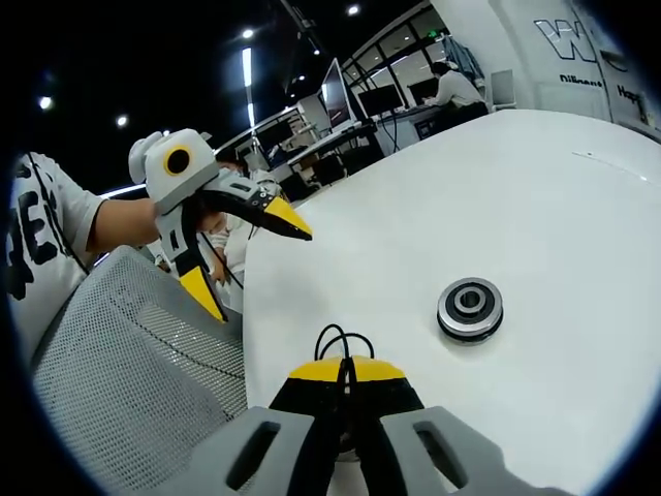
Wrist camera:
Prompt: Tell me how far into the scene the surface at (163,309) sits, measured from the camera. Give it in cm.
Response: Maybe 18 cm.

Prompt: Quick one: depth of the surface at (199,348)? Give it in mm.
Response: I'd estimate 185 mm.

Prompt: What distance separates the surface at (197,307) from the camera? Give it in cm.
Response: Its depth is about 22 cm.

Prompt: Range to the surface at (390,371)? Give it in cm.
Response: 9 cm from the camera.

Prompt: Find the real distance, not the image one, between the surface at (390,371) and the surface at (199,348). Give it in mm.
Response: 207 mm or so.

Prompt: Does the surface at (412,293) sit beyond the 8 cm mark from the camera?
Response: yes

